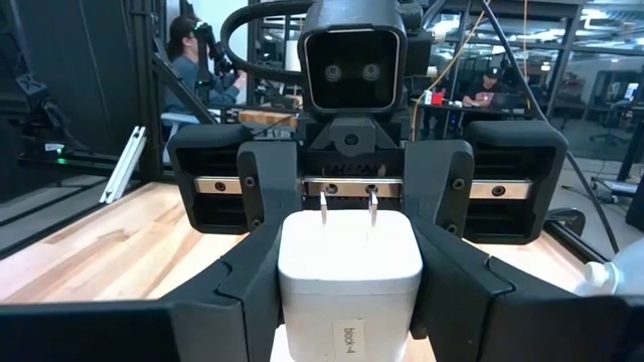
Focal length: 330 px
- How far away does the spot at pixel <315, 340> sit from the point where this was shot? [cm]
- 8.6 centimetres
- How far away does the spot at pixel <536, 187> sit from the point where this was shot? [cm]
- 14.2 centimetres
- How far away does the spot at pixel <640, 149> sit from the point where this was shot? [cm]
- 301.3 centimetres
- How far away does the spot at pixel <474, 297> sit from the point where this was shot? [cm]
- 6.5 centimetres
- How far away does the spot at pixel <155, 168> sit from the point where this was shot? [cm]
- 60.9 centimetres
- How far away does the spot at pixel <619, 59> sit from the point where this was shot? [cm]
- 351.0 centimetres
